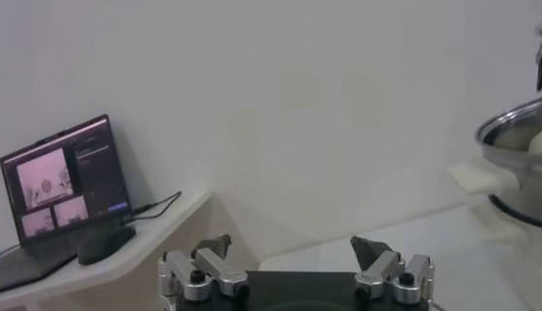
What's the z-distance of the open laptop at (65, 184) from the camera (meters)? The distance from the camera to the open laptop at (65, 184) is 0.802 m.
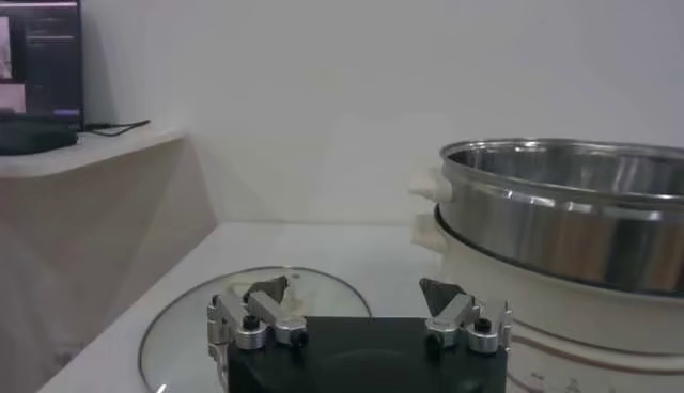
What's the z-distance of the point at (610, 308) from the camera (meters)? The distance from the camera to the point at (610, 308) is 0.270 m.
